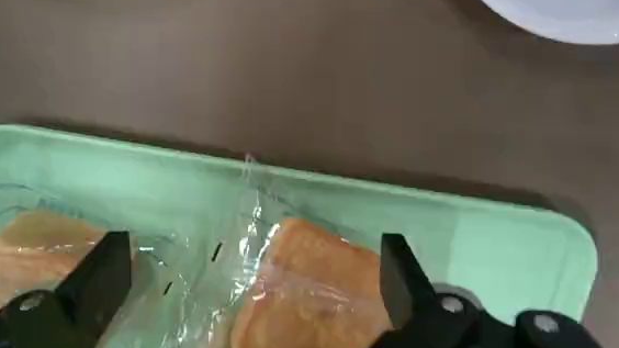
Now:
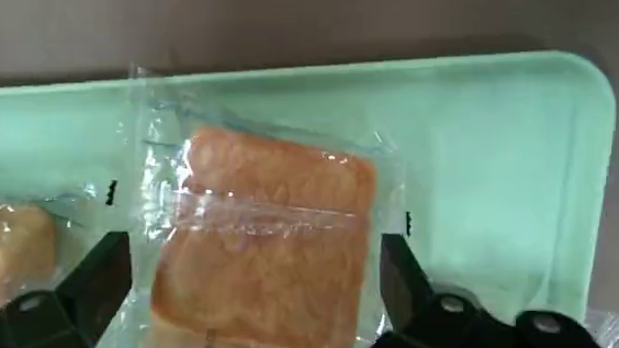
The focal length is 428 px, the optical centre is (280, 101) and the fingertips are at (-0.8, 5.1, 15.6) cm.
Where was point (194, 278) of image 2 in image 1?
[276, 338]
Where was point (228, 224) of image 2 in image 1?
[305, 298]
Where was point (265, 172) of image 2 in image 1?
[336, 264]
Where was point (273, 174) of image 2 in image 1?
[342, 267]
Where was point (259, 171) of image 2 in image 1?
[332, 262]
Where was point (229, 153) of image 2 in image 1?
[314, 243]
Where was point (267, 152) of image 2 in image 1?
[341, 249]
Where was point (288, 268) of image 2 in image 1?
[341, 343]
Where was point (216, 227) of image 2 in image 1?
[295, 299]
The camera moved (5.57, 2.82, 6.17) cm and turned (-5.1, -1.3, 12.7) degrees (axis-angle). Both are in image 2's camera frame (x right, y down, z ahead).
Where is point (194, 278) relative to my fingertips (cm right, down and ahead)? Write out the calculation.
In image 1: (276, 338)
Lens distortion: small
Corrected for the turn = (276, 338) rotated by (5.1, 1.3, -12.7) degrees = (332, 285)
Disparity in x = 332 - 194 = 138 px
Pixels from centre = 332 - 280 = 52 px
Depth = (focal length * move right - pixels from centre * move ahead) / disparity = (428 * 5.57 - 52 * 6.17) / 138 = (2383.96 - 320.84) / 138 = 2063.12 / 138 = 15.0 cm
Right of the camera = (x - centre x) * depth / focal length = (194 - 280) * 15.0 / 428 = -3.0 cm
Down from the camera = (y - centre y) * depth / focal length = (278 - 101) * 15.0 / 428 = 6.2 cm
From the fingertips = (right, down, depth) - fingertips = (-3.0, 6.2, 15.0) - (-0.8, 5.1, 15.6) = (-2.2, 1.1, -0.6) cm
If I closed now, would that point be between the fingertips? maybe
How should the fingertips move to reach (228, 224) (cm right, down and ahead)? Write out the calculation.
In image 1: (305, 298)
Lens distortion: small
Corrected for the turn = (305, 298) rotated by (5.1, 1.3, -12.7) degrees = (351, 243)
Disparity in x = 351 - 228 = 123 px
Pixels from centre = 351 - 280 = 71 px
Depth = (focal length * move right - pixels from centre * move ahead) / disparity = (428 * 5.57 - 71 * 6.17) / 123 = (2383.96 - 438.07) / 123 = 1945.89 / 123 = 15.8 cm
Right of the camera = (x - centre x) * depth / focal length = (228 - 280) * 15.8 / 428 = -1.9 cm
Down from the camera = (y - centre y) * depth / focal length = (224 - 101) * 15.8 / 428 = 4.5 cm
From the fingertips = (right, down, depth) - fingertips = (-1.9, 4.5, 15.8) - (-0.8, 5.1, 15.6) = (-1.1, -0.6, 0.2) cm
If I closed now, would that point be between the fingertips? yes
